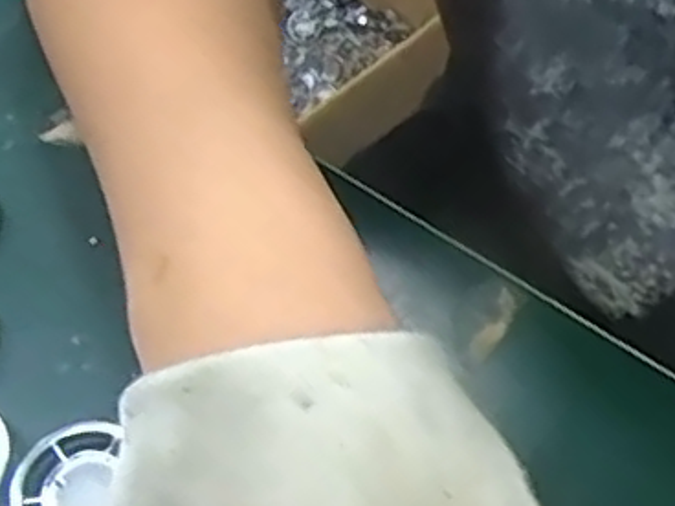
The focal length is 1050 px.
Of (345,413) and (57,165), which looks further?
(57,165)

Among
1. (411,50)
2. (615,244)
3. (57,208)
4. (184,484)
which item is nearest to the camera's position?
(184,484)

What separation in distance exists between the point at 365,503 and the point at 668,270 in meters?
0.218

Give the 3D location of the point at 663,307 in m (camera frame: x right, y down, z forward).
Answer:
(0.114, 0.019, 0.378)

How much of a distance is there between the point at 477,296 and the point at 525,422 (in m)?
0.042

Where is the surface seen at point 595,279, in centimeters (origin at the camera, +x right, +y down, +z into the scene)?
(9.2, 0.9, 38.3)

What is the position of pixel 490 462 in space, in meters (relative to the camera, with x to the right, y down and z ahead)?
(0.029, 0.039, 0.201)

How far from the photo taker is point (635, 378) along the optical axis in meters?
0.311

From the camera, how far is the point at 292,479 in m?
0.188

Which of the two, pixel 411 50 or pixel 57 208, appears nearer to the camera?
pixel 57 208

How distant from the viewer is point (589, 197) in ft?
1.179

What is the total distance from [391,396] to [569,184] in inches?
7.10

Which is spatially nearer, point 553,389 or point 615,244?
point 553,389

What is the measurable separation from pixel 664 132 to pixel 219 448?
20.7 cm

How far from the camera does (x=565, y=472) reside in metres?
0.298

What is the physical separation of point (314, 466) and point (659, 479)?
14.3 cm

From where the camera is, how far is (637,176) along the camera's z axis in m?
0.353

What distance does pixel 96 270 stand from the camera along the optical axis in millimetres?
326

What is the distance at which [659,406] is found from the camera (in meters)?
0.307

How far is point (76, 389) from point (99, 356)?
1.3cm

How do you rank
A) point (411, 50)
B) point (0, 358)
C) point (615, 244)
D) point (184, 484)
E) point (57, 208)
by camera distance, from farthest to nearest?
point (411, 50)
point (615, 244)
point (57, 208)
point (0, 358)
point (184, 484)

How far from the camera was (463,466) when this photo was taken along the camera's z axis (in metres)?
0.197

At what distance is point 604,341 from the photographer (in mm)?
318
